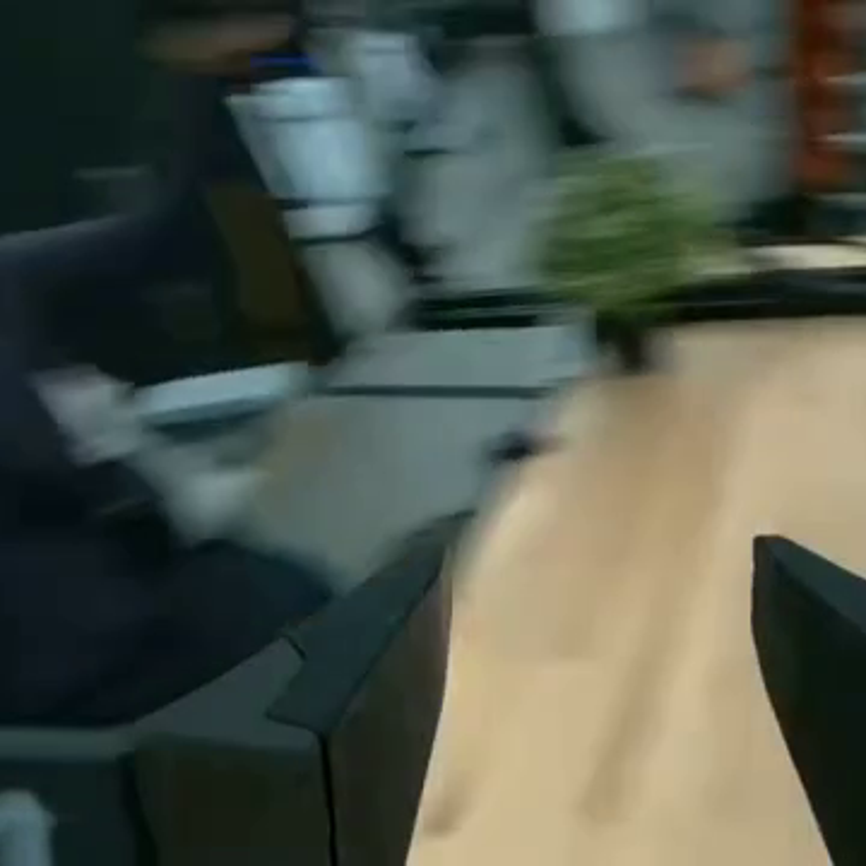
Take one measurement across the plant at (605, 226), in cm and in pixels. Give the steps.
True size: about 13.8 cm
Edge pixels: (558, 183), (671, 287)
Size in the image = sqrt((671 - 558)^2 + (287 - 183)^2) = 154 px
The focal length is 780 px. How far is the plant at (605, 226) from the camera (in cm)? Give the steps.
Depth = focal length * true size / size in the image = 780 * 13.8 / 154 = 69.9 cm
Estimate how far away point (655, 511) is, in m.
0.630
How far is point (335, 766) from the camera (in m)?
0.061
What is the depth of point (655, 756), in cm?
46.5
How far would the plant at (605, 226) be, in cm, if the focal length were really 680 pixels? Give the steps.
Depth = focal length * true size / size in the image = 680 * 13.8 / 154 = 60.9 cm
